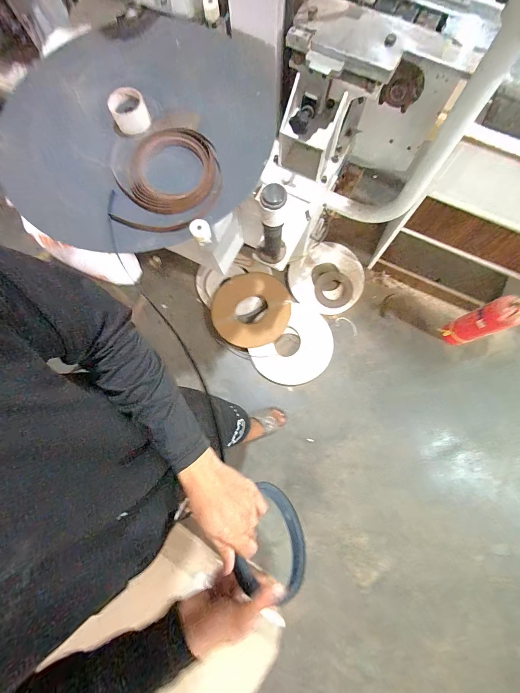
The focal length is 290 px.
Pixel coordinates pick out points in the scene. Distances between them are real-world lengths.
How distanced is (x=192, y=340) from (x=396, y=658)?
1722 mm

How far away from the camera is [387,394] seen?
151.7cm

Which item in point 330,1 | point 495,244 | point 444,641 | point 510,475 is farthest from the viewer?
point 510,475

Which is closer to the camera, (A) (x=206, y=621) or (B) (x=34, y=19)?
(A) (x=206, y=621)

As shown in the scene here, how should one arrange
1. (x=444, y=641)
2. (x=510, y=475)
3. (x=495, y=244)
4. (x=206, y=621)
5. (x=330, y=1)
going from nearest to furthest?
1. (x=206, y=621)
2. (x=330, y=1)
3. (x=495, y=244)
4. (x=444, y=641)
5. (x=510, y=475)

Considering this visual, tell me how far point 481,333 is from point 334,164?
3.288 ft

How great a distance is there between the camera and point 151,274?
164.3 centimetres

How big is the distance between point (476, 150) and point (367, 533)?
5.064ft

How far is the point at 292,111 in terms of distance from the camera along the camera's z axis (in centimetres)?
87.8

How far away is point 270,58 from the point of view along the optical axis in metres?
0.810

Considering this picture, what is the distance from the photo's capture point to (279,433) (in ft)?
4.999

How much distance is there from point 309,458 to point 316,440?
0.322 feet

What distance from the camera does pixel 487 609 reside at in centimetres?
134.0

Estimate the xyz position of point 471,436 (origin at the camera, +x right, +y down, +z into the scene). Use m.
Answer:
(1.071, 0.455, 1.491)

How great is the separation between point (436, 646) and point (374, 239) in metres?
1.885

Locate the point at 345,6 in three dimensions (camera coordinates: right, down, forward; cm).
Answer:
(22.8, -90.5, 78.3)

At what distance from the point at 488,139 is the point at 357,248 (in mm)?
768

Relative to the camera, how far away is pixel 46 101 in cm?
82.7

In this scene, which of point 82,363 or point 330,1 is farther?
point 330,1

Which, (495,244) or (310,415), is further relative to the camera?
(310,415)

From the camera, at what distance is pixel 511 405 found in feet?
5.054

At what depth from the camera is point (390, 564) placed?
132.3 cm

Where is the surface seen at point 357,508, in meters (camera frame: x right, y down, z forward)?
(0.461, 0.767, 1.397)
